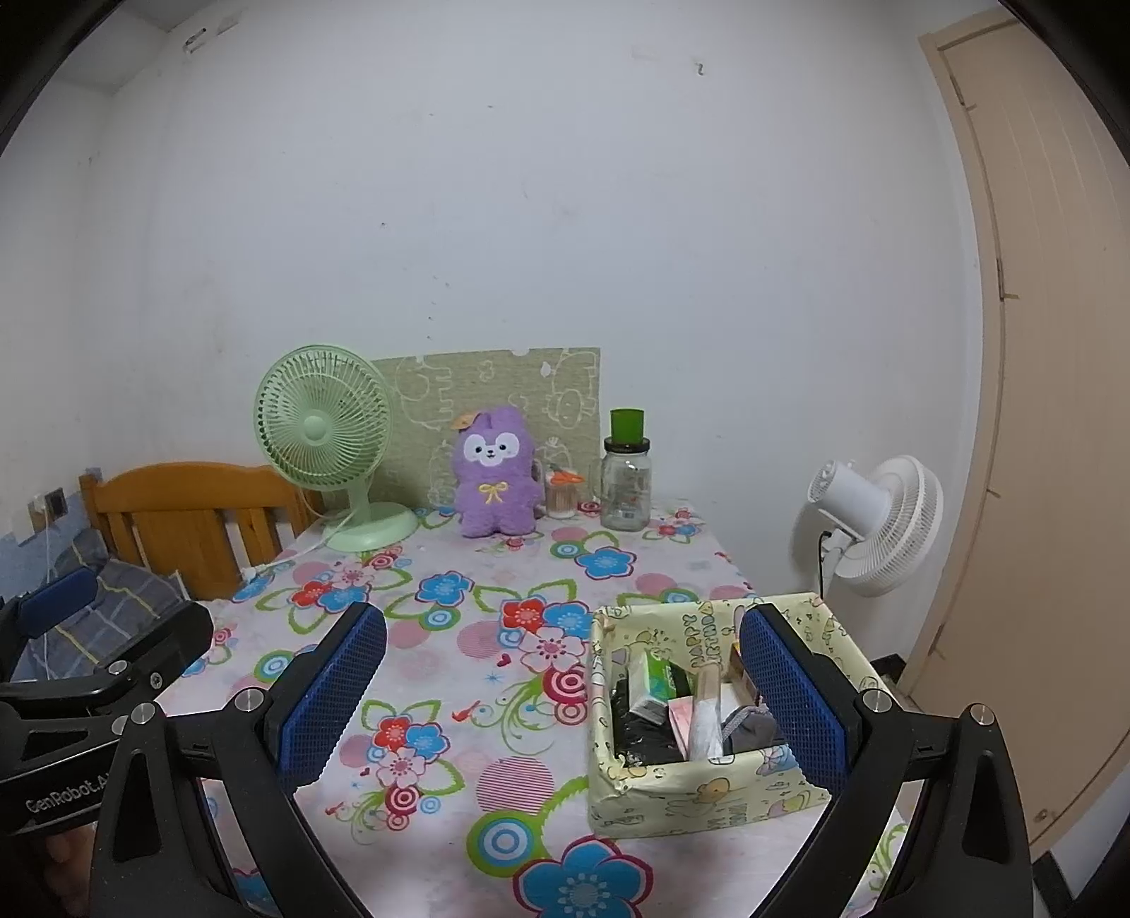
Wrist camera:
**Question:** Estimate the distance from the camera to the purple plush toy at x=492, y=460. I need it in cm.
**Answer:** 69.4 cm.

**Question:** Is the breadth of the purple plush toy at x=492, y=460 smaller than 7.1 cm? (yes/no)
**Answer:** No.

**Question:** Which is the far one, the white fan at x=888, y=514 or the pale yellow fabric box at x=743, y=789?
**Answer:** The white fan.

